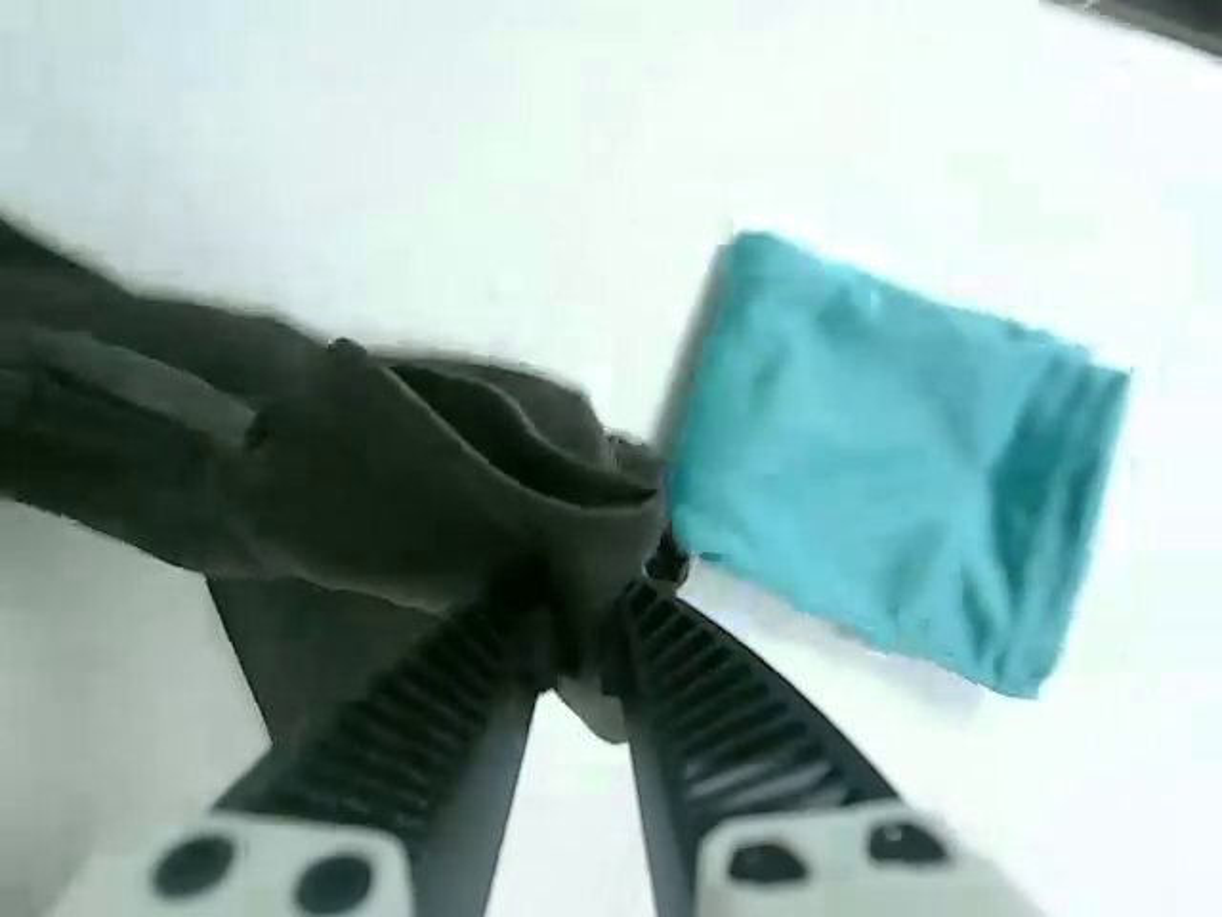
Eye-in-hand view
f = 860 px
Q: How much is the width of the folded teal shirt?
a) 165 millimeters
b) 83 millimeters
c) 41 millimeters
A: a)
Q: Give the depth of the folded teal shirt relative to the camera.
a) 1250 millimeters
b) 329 millimeters
c) 641 millimeters
d) 169 millimeters
A: b)
